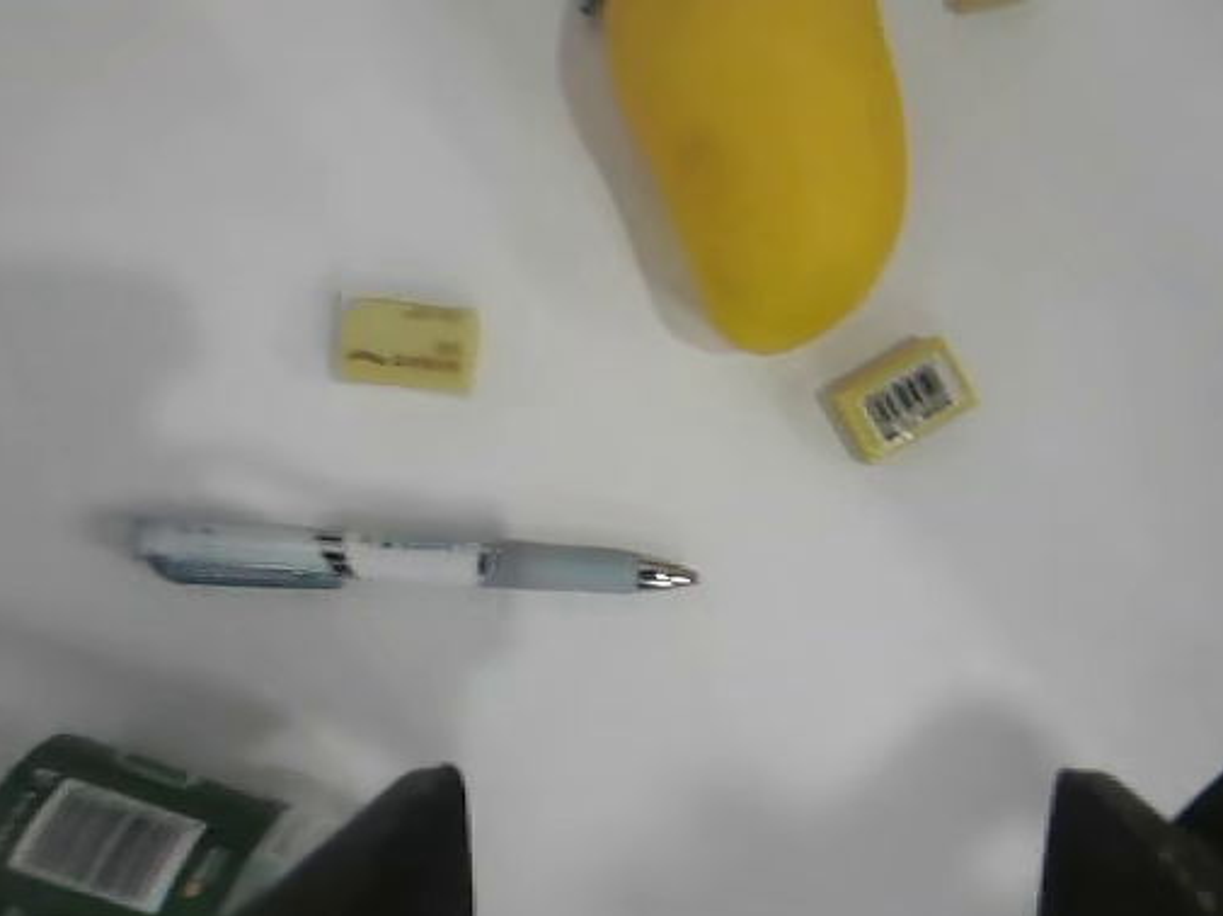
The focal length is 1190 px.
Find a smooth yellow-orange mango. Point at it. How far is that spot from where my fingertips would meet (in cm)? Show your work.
Where the fingertips would meet: pixel (752, 851), depth: about 12.0 cm
Smooth yellow-orange mango: pixel (764, 102), depth: about 26.0 cm
Forward = object depth - fingertip depth = 26.0 - 12.0 = 14.0 cm
Right of the fingertips: about 0.5 cm
Down from the fingertips: about -12.6 cm
Straight-line distance = sqrt(forward^2 + right^2 + down^2) = sqrt(14.0^2 + 0.5^2 + (-12.6)^2) = 18.8 cm
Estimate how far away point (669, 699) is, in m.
0.31
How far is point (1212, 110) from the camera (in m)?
0.32
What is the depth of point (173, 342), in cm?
29.5
